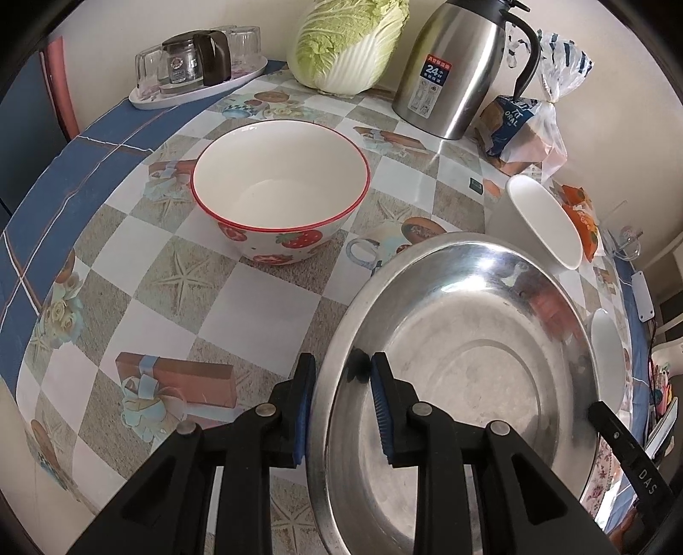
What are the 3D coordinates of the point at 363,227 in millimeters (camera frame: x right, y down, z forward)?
(20, -55, 213)

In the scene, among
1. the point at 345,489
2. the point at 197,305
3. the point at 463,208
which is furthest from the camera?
the point at 463,208

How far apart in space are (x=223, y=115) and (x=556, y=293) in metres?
0.40

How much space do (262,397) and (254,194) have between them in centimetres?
15.8

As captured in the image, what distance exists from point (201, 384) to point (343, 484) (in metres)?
0.10

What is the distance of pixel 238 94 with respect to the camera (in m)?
0.28

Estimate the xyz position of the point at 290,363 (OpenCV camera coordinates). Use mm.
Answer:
(-31, 44, 158)

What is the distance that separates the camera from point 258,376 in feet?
0.49

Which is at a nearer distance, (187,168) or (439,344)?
(439,344)

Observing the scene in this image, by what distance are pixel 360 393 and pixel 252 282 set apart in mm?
106

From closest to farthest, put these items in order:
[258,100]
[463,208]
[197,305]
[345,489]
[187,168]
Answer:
[345,489] → [197,305] → [187,168] → [463,208] → [258,100]

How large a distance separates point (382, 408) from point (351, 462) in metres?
0.04

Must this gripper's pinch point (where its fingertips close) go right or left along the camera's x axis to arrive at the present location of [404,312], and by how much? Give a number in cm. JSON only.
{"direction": "right", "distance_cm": 3.5}

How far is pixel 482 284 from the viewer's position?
16.1 cm

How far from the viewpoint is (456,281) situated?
15.5 cm

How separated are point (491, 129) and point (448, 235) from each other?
1.062 ft

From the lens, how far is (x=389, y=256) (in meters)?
0.20

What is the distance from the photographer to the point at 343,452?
101 millimetres

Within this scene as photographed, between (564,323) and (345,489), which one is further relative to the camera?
(564,323)

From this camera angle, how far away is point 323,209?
0.636 ft

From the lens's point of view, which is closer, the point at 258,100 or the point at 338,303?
the point at 338,303

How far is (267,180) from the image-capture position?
203mm

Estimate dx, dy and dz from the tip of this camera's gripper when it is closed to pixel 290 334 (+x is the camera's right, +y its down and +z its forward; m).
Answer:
(-0.032, -0.008, 0.035)

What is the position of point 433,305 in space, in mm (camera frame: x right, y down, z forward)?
(57, 8, 152)

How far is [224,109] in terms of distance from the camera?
0.26 meters

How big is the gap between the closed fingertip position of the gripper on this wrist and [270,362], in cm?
5.1

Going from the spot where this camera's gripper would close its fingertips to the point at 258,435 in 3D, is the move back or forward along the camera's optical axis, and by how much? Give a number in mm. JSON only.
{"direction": "back", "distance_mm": 67}
